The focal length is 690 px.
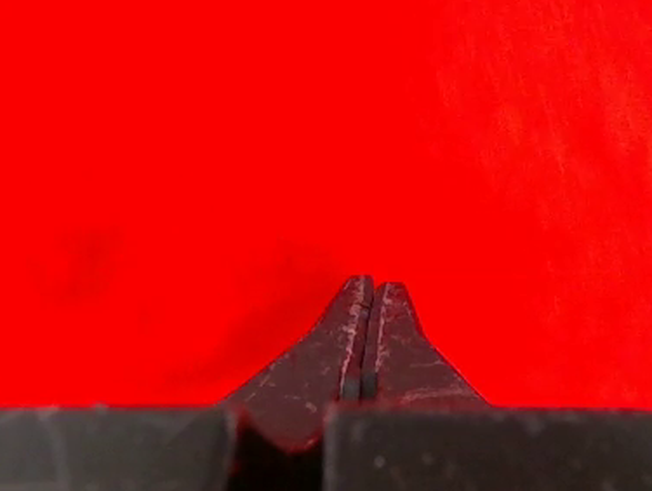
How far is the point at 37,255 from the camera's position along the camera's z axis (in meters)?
0.15

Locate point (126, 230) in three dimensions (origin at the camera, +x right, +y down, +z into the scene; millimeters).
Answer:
(-42, -3, 149)

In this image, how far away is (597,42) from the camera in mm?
143

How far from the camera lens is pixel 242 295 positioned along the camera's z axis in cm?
15.1

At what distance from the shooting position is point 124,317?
152 mm

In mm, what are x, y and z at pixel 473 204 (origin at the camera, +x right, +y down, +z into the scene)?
(33, -9, 149)

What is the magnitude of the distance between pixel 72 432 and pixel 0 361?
13.2 cm

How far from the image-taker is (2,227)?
15.0cm

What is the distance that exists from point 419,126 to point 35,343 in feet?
0.31

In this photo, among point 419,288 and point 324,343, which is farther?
point 419,288

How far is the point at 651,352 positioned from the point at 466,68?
80mm

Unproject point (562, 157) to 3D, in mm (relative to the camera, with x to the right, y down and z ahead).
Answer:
(53, -20, 147)

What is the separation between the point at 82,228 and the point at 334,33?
6.7 centimetres

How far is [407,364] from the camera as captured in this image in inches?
3.73

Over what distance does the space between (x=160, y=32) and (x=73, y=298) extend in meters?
0.06

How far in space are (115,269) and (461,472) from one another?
129 millimetres

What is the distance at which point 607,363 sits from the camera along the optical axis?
155mm

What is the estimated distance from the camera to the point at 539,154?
0.15 m

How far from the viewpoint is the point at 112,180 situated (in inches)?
5.81

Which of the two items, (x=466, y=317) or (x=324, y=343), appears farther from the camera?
(x=466, y=317)
